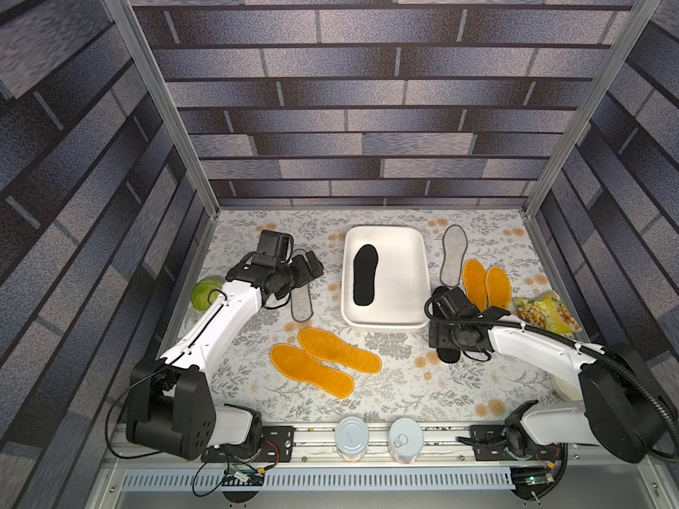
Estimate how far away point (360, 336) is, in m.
0.93
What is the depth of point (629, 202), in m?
0.82
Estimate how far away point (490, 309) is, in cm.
67.2
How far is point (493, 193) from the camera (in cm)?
123.9
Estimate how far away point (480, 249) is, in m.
1.12
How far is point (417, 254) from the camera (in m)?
1.07
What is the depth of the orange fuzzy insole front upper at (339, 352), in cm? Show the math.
Edges: (298, 336), (380, 368)
Actual size ≈ 23.8 cm
Size in the image = √((380 − 298)² + (368 − 336)²) = 88 px
Focal length ≈ 330 px
Distance = focal length × actual size / size in the image = 330 × 23.8 / 88 = 89.2 cm
